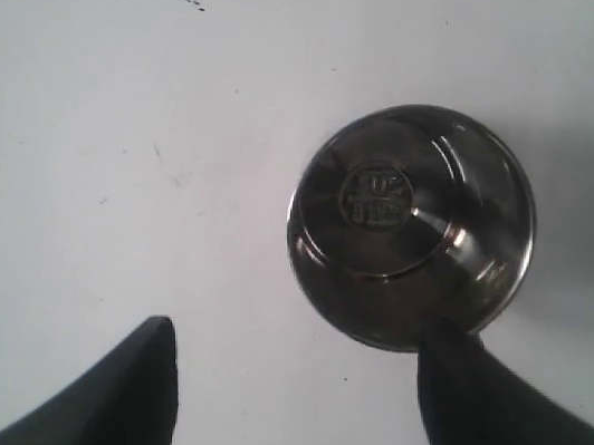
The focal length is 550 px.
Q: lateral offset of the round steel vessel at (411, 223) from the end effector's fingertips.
5.3 centimeters right.

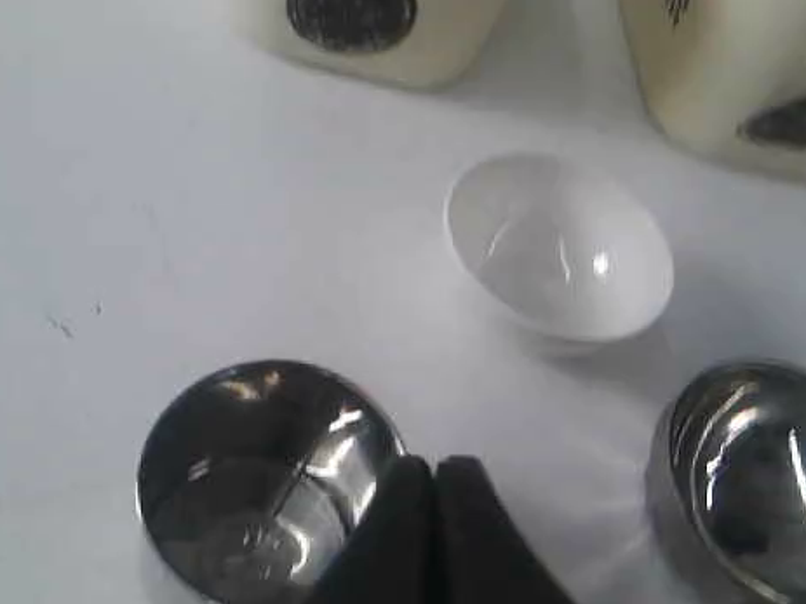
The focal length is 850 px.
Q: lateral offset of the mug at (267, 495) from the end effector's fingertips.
5.9 centimeters left.

